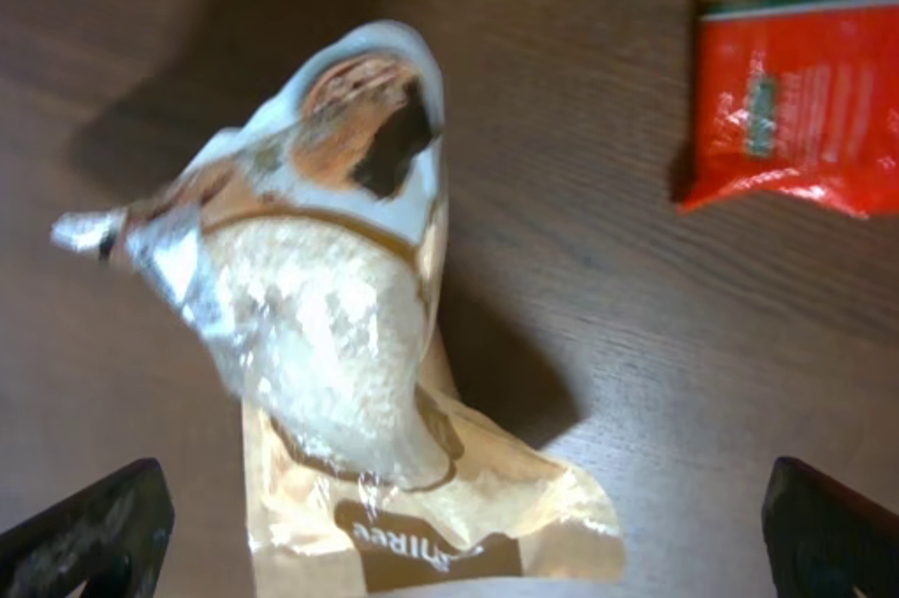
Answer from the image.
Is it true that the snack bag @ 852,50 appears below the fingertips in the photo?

no

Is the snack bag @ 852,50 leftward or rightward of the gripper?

right

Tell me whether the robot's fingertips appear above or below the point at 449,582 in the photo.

above

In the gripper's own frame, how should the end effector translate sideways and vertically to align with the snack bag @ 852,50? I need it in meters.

0.107 to the right, 0.064 up

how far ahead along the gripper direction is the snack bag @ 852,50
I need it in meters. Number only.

0.102

